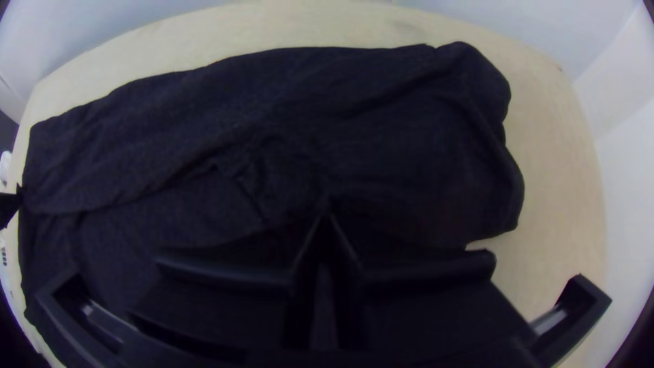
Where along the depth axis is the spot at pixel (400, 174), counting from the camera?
The camera is 12.7 cm from the spot at pixel (400, 174).

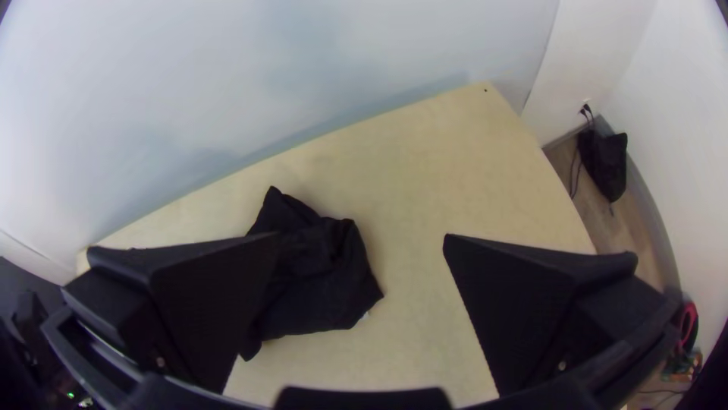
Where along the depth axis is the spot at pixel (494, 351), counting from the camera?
The camera is 6.2 cm from the spot at pixel (494, 351).

